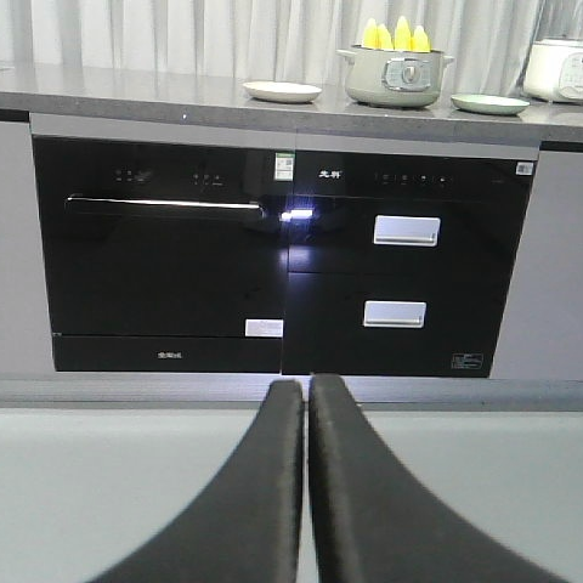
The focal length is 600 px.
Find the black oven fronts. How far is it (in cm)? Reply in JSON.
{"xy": [158, 256], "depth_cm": 146.8}
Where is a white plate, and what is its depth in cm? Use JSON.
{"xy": [282, 92], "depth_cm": 142.0}
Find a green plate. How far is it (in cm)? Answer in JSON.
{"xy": [490, 105], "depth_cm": 146.9}
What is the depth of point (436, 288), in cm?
157.7
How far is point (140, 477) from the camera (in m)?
1.387
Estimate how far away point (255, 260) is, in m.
1.498
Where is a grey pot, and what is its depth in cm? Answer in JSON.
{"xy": [395, 75], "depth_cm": 142.6}
